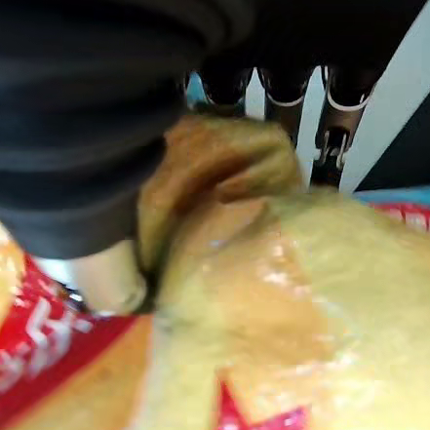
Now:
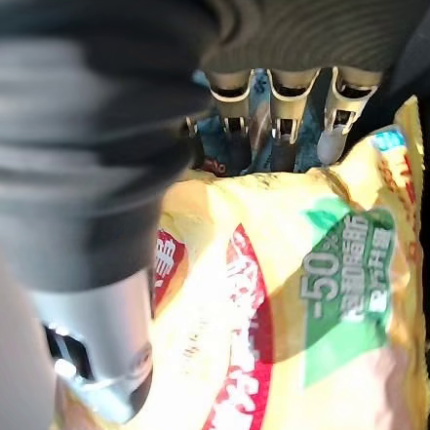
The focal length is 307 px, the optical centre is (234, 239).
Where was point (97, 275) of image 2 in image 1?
on the gripper
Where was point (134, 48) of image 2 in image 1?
on the gripper
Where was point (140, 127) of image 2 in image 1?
on the gripper
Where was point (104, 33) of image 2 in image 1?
on the gripper
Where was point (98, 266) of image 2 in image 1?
on the gripper
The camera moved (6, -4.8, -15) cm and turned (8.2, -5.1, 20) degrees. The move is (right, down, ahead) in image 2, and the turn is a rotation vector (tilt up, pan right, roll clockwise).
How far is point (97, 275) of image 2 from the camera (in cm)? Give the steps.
Match in image 1: it moves with the camera, so can't triangulate
Depth ≈ 6.2 cm
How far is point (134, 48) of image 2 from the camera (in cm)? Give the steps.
Match in image 1: it moves with the camera, so can't triangulate
Depth ≈ 4.4 cm
